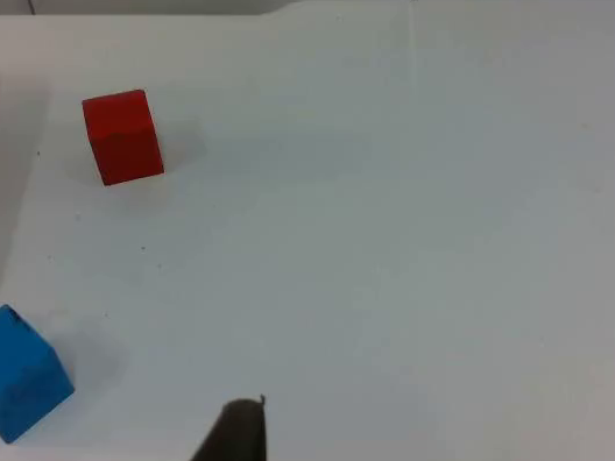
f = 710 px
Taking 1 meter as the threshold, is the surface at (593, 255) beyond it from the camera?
nope
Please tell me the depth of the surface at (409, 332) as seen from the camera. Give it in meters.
Approximately 0.466 meters.
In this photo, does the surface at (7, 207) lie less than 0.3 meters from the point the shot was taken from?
nope
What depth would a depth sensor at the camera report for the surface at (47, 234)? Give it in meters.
Roughly 0.529 meters from the viewpoint.
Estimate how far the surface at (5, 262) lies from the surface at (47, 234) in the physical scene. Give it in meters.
approx 0.036 meters
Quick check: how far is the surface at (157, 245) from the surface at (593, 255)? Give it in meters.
0.312 meters or so.
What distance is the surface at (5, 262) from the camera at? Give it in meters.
About 0.512 meters from the camera.
